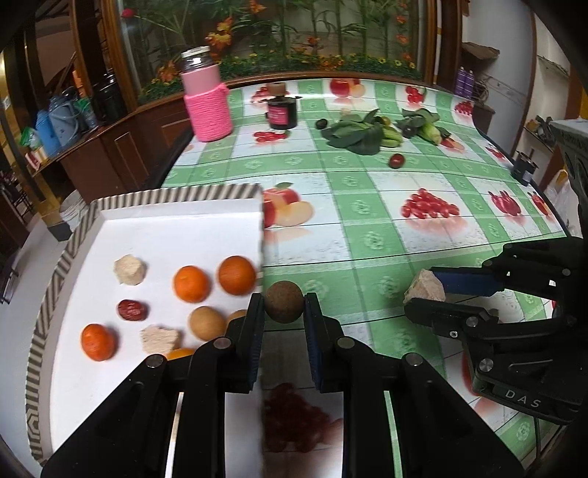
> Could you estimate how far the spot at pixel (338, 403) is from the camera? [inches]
4.8 inches
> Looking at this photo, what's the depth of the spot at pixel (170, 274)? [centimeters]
19.2 centimeters
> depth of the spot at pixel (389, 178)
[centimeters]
27.4 centimeters
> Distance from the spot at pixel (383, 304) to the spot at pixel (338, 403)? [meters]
0.087 meters
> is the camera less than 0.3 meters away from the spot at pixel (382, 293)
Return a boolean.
true
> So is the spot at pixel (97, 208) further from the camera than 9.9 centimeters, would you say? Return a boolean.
true
